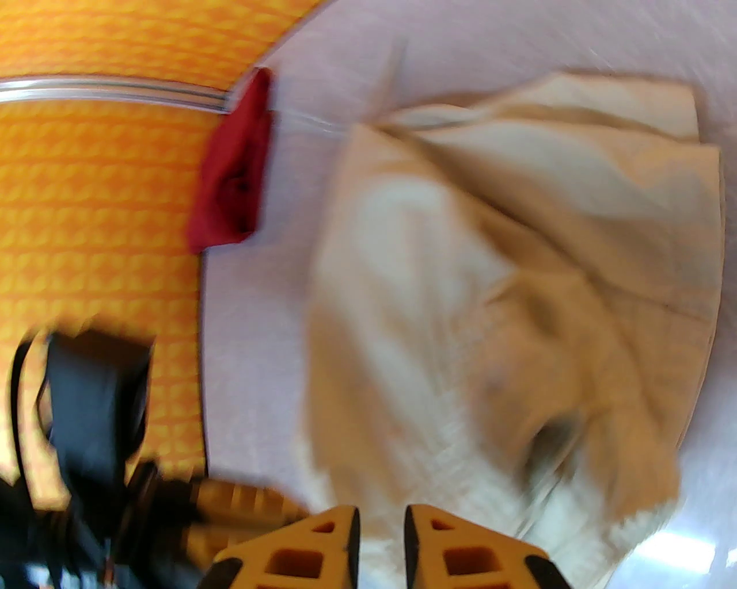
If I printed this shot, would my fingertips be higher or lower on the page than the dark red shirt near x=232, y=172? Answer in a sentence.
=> The fingertips are lower in the shot.
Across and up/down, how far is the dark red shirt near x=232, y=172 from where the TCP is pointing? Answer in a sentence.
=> Jog 16 centimeters left and 5 centimeters up.
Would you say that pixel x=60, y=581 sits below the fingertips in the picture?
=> Yes.
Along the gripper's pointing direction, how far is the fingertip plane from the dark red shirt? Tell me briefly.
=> 36 centimeters forward.
